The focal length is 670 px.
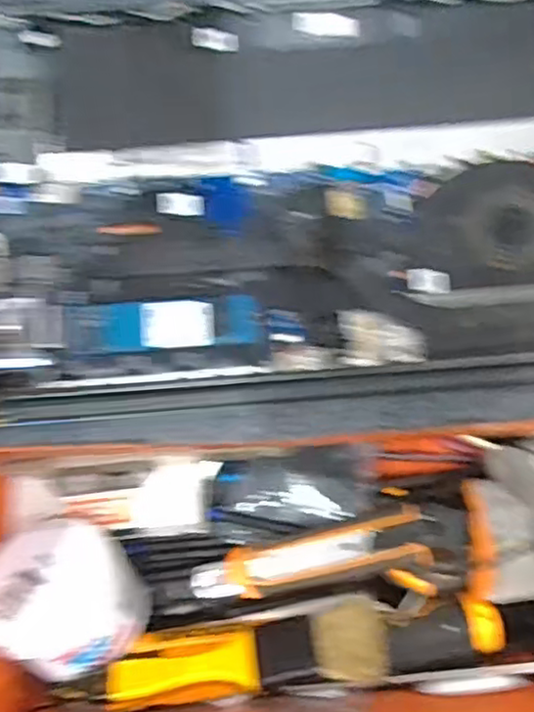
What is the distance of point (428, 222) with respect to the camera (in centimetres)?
31.4

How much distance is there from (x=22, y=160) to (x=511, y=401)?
0.845 ft

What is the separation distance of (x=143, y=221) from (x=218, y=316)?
0.062 meters

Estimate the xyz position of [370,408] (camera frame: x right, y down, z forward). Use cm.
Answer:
(4.8, 2.4, 30.4)

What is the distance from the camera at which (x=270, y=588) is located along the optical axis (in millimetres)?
406

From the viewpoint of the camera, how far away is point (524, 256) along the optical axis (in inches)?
11.97

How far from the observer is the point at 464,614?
0.389 meters

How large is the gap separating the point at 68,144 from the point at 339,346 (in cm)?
16.8

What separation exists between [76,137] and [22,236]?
0.188 feet

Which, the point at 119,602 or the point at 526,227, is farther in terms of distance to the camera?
the point at 119,602

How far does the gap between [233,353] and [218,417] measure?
29 mm

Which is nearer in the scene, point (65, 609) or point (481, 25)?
point (481, 25)

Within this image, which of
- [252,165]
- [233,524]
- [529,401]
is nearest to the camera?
[529,401]

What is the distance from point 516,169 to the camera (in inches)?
12.57

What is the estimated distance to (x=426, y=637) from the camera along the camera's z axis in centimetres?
39.0

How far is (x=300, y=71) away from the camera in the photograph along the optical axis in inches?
14.14

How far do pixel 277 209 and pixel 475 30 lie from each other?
0.144 m

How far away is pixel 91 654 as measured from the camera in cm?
38.0

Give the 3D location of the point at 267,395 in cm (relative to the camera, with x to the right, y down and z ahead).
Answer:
(0.1, 1.8, 30.6)

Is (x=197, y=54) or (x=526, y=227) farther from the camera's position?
(x=197, y=54)

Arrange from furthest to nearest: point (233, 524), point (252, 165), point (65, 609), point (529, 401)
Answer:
1. point (233, 524)
2. point (65, 609)
3. point (252, 165)
4. point (529, 401)

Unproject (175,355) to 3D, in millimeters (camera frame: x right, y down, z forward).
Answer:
(-40, 0, 305)

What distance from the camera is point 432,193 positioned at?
319mm
